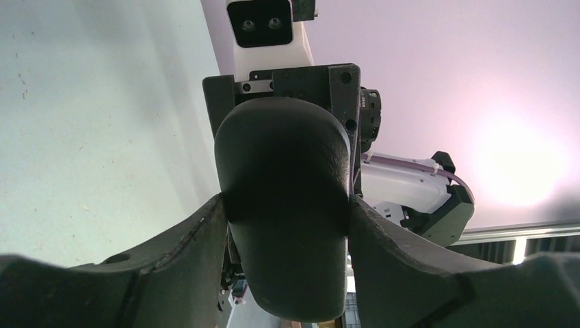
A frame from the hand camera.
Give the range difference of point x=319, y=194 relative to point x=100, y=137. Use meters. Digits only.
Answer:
-0.179
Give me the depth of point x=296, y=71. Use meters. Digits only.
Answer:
0.204
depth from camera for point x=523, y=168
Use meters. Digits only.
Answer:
0.768
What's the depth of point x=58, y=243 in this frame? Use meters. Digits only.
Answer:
0.242
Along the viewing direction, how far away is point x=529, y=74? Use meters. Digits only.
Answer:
0.675
